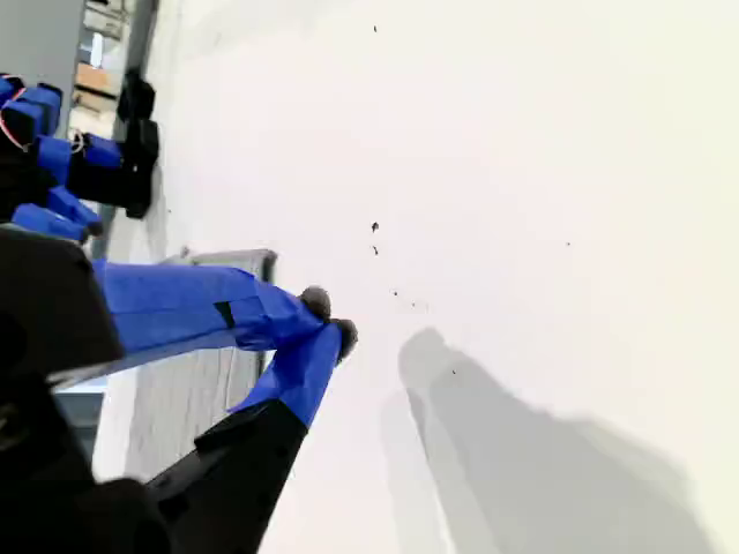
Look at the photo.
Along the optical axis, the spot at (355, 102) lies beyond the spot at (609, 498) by 104 mm.
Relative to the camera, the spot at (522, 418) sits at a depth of 114 mm.
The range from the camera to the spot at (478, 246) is 132 mm.
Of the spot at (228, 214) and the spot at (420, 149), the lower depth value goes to the spot at (420, 149).
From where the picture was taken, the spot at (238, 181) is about 319 mm away.
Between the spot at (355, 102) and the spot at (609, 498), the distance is 157 mm.
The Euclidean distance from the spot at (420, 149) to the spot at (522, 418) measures 84 mm.
